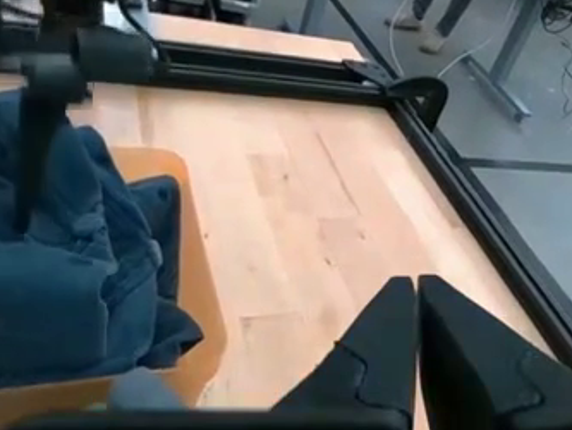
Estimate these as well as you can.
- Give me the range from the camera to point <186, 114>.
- Its depth is about 58.8 cm.
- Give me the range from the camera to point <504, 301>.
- Its depth is about 47.4 cm.
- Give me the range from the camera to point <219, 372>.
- Its depth is about 36.6 cm.
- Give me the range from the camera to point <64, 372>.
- Its depth is about 26.8 cm.
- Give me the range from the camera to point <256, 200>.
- Its depth is about 50.9 cm.
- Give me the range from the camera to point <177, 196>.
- Its depth is about 40.6 cm.
